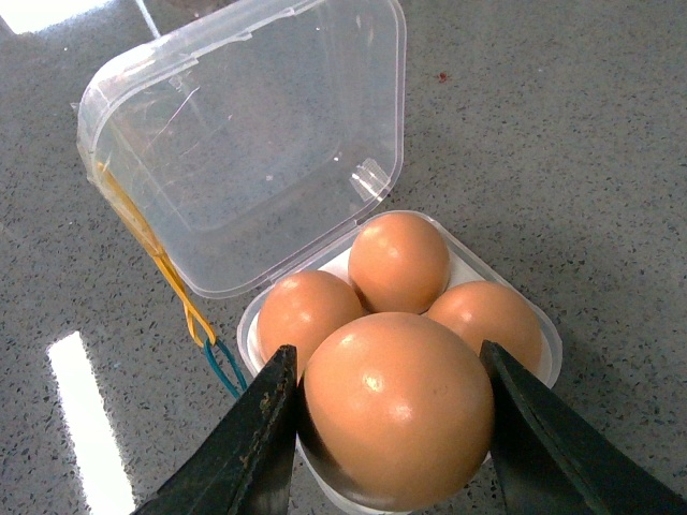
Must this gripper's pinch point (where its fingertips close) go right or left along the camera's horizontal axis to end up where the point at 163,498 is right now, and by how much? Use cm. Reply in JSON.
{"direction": "left", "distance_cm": 3.2}

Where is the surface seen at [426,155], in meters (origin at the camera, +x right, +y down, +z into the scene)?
(0.053, -0.069, 0.275)

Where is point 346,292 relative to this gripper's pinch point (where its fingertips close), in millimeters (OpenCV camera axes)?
(-7, -11, 61)

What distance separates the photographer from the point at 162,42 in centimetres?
10.6

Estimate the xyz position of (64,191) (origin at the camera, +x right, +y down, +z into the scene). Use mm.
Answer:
(-200, -51, 304)

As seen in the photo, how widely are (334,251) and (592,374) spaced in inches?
4.77

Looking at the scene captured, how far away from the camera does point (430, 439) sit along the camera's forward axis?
0.076 meters

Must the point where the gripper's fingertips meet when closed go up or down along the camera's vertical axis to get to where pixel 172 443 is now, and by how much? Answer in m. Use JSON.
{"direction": "down", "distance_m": 0.058}

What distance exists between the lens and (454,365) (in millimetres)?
83

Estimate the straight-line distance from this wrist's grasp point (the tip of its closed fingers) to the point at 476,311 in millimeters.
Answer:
51

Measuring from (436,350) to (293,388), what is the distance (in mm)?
29

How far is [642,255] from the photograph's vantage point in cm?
20.8

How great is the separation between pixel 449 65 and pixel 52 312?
32.1cm

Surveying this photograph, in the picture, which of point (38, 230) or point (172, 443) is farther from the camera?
point (38, 230)

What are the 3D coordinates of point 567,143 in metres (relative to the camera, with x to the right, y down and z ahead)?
(0.137, -0.074, 0.262)

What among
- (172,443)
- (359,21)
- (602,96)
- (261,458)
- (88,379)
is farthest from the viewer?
(602,96)

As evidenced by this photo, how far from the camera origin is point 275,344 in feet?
0.505

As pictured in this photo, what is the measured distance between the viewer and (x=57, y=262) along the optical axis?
26.4 centimetres

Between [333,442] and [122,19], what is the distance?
1.781 feet

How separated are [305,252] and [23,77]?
15.94 inches

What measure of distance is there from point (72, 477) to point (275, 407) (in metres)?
0.169

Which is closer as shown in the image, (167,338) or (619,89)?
(167,338)

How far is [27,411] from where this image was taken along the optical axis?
0.208 meters

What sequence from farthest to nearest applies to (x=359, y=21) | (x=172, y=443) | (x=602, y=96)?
1. (x=602, y=96)
2. (x=172, y=443)
3. (x=359, y=21)

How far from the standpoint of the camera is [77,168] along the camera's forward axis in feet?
1.038

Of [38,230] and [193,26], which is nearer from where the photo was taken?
[193,26]

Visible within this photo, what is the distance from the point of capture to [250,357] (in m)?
0.170
